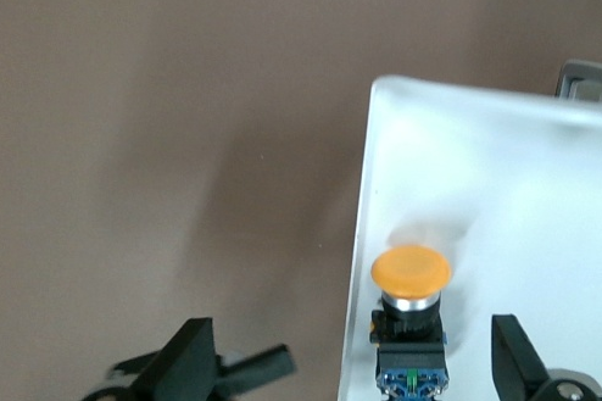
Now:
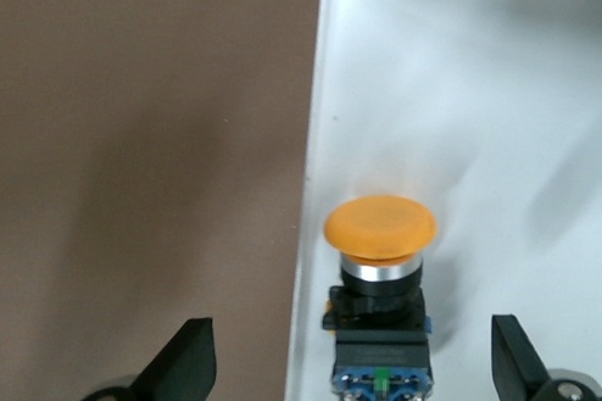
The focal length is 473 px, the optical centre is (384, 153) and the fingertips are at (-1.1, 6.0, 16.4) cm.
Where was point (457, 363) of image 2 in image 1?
[465, 363]
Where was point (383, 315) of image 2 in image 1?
[414, 333]
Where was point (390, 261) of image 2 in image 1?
[419, 297]
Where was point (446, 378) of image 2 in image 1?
[457, 375]
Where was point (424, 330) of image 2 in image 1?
[442, 342]
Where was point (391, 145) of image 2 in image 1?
[417, 209]
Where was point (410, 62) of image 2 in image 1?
[431, 151]
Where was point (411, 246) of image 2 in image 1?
[434, 287]
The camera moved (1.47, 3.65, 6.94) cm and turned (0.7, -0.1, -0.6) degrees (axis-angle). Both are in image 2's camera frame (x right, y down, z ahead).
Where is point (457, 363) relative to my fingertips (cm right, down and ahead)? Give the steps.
In image 1: (465, 363)
Lens distortion: small
Corrected for the turn = (465, 363) rotated by (-0.7, 0.1, 0.6) degrees = (464, 371)
Shift in y = 371 - 363 = 8 px, too small to triangulate
Estimated depth ≈ 21.3 cm
Right of the camera = (x - centre x) · depth / focal length = (457 - 384) · 21.3 / 473 = 3.3 cm
Down from the camera = (y - centre y) · depth / focal length = (363 - 153) · 21.3 / 473 = 9.5 cm
From the fingertips = (right, down, depth) - fingertips = (3.3, 9.5, 21.3) - (-1.1, 6.0, 16.4) = (4.4, 3.5, 4.9) cm
Between the fingers? no
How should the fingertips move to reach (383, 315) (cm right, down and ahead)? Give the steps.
In image 1: (414, 333)
Lens distortion: small
Corrected for the turn = (414, 333) rotated by (-0.7, 0.1, 0.6) degrees = (413, 340)
Shift in x = 413 - 383 = 30 px
Pixels from centre = 413 - 384 = 29 px
Depth = (focal length · move right - pixels from centre · move ahead) / shift = (473 · 1.47 - 29 · 6.94) / 30 = (695.31 - 201.26) / 30 = 494.05 / 30 = 16.5 cm
Right of the camera = (x - centre x) · depth / focal length = (383 - 384) · 16.5 / 473 = 0.0 cm
Down from the camera = (y - centre y) · depth / focal length = (315 - 153) · 16.5 / 473 = 5.7 cm
From the fingertips = (right, down, depth) - fingertips = (0.0, 5.7, 16.5) - (-1.1, 6.0, 16.4) = (1.1, -0.3, 0.1) cm
Between the fingers? yes
